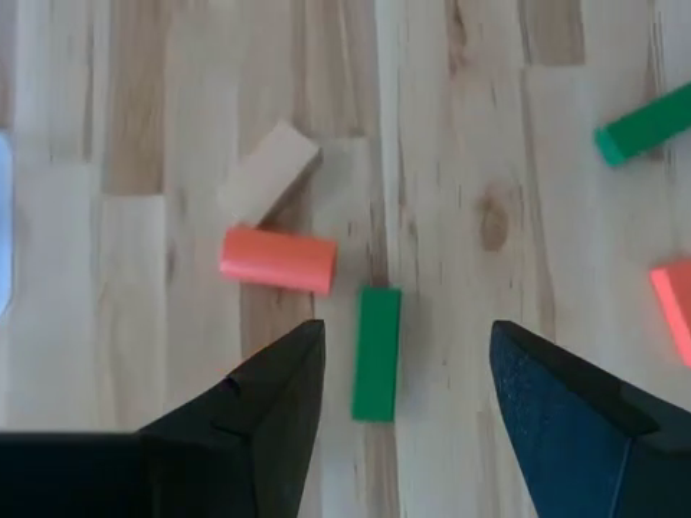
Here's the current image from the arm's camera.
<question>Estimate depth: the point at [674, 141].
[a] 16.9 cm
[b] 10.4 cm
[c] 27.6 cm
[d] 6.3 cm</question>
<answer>[c] 27.6 cm</answer>
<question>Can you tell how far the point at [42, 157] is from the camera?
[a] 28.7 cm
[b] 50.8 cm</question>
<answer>[a] 28.7 cm</answer>
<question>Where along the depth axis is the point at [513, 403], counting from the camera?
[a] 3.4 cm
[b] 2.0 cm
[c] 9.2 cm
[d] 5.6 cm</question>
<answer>[c] 9.2 cm</answer>
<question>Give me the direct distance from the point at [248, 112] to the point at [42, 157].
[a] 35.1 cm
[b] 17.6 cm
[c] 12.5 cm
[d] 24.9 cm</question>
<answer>[c] 12.5 cm</answer>
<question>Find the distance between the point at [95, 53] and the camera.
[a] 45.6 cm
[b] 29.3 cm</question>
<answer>[b] 29.3 cm</answer>
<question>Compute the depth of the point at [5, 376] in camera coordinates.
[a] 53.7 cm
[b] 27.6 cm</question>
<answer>[b] 27.6 cm</answer>
